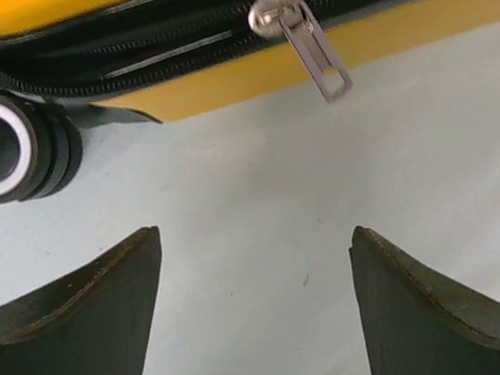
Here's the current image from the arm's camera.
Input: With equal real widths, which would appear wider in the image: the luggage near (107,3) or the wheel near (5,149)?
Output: The luggage
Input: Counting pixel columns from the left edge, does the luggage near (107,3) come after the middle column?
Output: No
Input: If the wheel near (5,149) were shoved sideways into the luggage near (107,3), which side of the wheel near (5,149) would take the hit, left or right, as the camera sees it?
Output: Right
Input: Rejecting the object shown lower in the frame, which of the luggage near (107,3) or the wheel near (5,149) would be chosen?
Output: The luggage
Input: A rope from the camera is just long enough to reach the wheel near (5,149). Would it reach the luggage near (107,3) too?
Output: Yes
